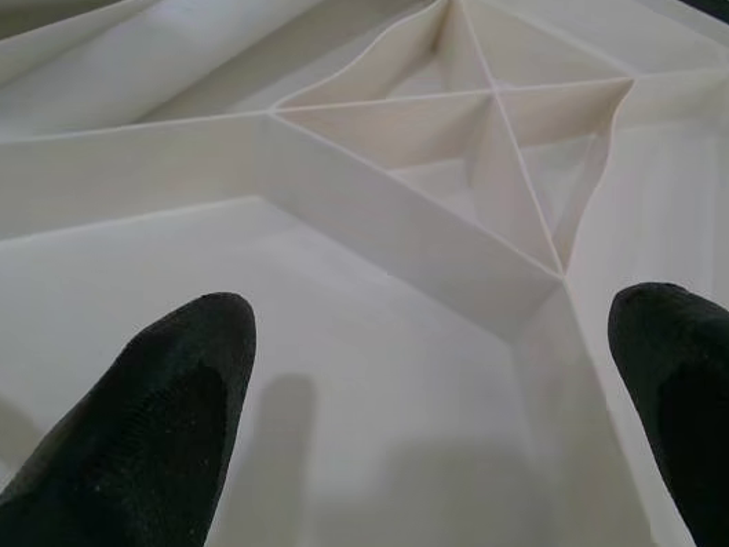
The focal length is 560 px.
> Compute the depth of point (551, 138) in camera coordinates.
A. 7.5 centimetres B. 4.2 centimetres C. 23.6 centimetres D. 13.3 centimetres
C.
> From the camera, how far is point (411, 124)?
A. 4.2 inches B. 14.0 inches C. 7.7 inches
C.
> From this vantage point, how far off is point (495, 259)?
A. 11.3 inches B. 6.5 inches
B.
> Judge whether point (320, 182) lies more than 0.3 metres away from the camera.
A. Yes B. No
B.
